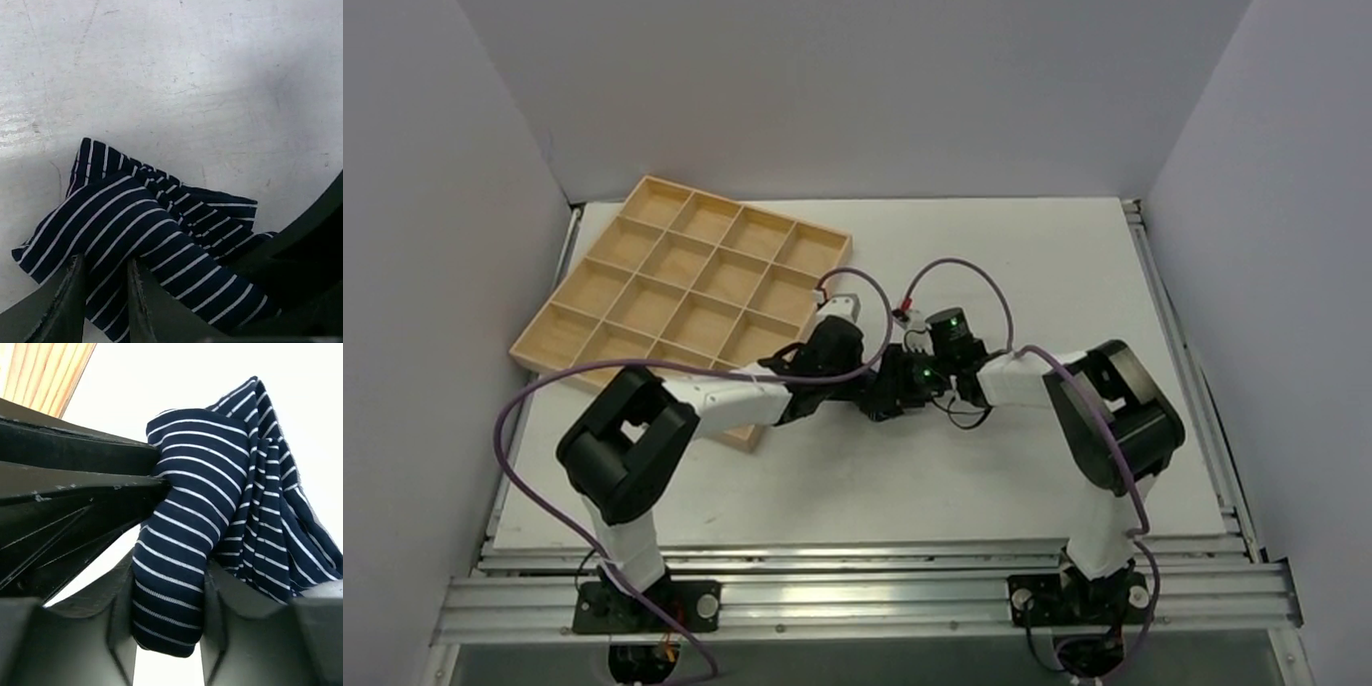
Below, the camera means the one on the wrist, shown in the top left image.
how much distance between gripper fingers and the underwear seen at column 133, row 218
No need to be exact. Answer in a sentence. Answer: The underwear seen at column 133, row 218 lies roughly 0.02 m from the fingertips.
